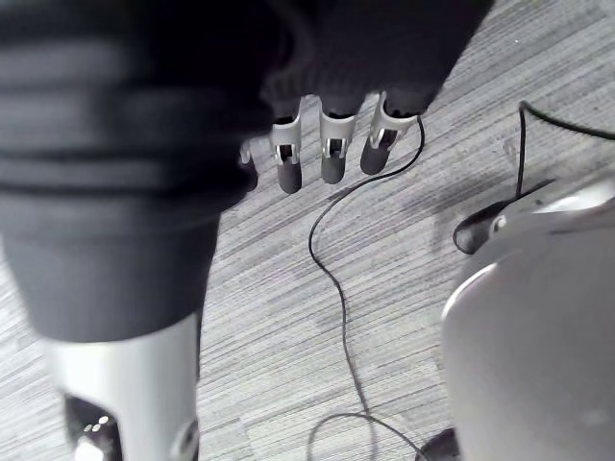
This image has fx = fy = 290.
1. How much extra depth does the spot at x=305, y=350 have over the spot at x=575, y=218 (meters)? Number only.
0.407
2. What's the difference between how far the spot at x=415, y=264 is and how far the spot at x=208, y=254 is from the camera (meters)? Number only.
0.494
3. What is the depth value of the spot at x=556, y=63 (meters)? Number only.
0.501
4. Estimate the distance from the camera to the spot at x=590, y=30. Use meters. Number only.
0.488
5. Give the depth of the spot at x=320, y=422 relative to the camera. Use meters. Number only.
0.609
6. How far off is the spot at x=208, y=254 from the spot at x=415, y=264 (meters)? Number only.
0.554
